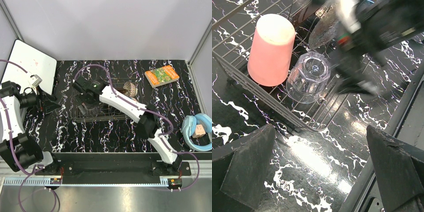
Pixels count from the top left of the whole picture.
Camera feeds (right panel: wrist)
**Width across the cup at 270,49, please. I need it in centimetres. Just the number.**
7.0

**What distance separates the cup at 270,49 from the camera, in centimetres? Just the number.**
28.1

